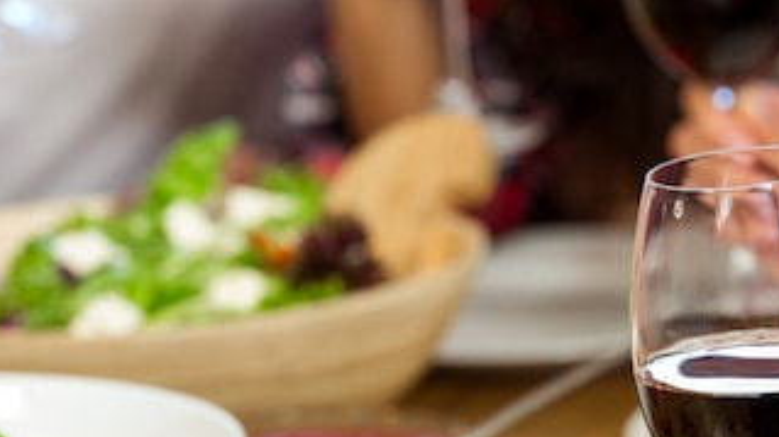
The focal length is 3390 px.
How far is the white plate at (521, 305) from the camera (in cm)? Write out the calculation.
Opposite edges: (442, 338), (629, 338)
Physical size: about 11.4 cm
Apparent size = 629 - 442 = 187 px
Distance = focal length * physical size / apparent size = 3390 * 11.4 / 187 = 206.7 cm
